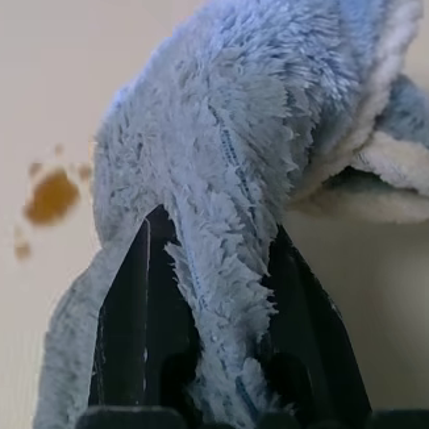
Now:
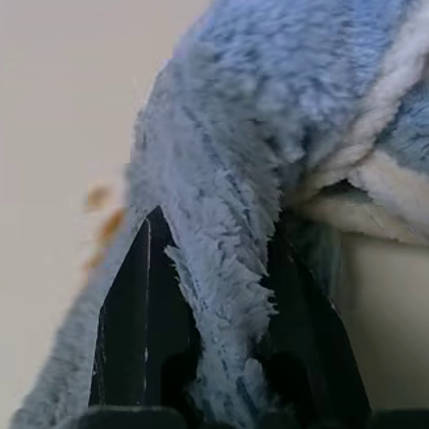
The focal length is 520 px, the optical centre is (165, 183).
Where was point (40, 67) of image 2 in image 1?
out of view
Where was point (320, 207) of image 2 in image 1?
moved
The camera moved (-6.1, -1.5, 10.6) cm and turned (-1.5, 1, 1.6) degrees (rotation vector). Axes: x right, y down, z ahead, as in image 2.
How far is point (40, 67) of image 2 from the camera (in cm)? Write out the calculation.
Match in image 1: out of view, so can't triangulate
Estimated depth ≈ 23.3 cm
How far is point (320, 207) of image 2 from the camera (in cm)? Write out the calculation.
Match in image 1: it moved, so can't triangulate
Estimated depth ≈ 11.9 cm
